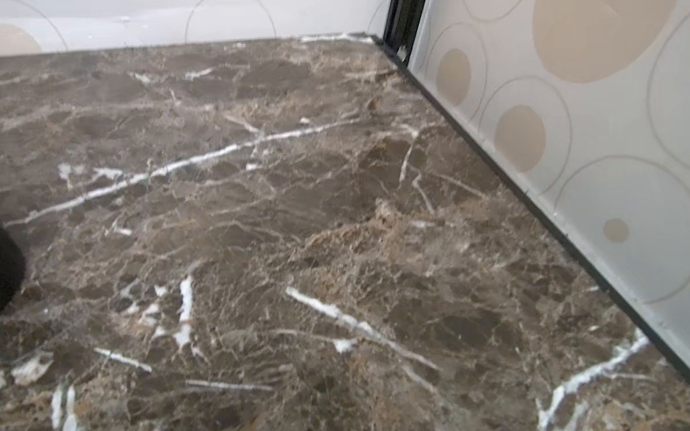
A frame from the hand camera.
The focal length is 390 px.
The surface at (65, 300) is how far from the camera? 17.8 cm or so.
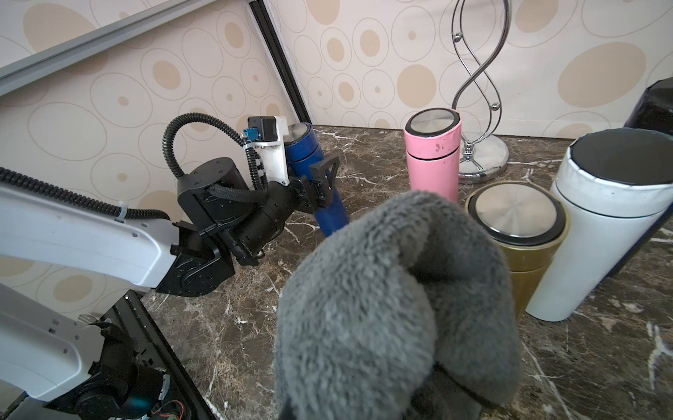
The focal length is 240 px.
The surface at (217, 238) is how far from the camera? 28.1 cm or so.
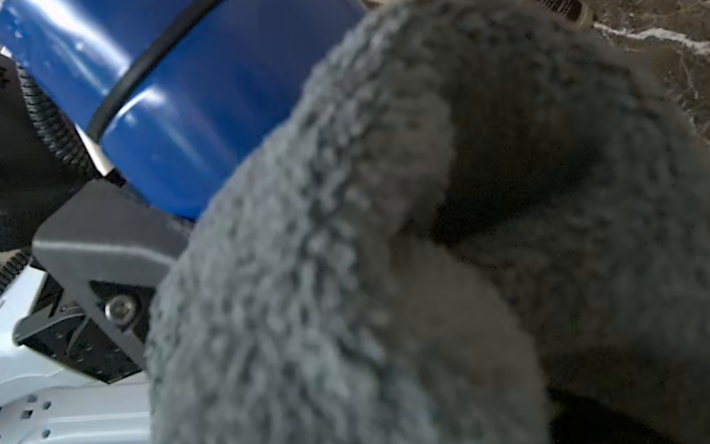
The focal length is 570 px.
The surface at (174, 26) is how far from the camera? 9.3 cm or so.
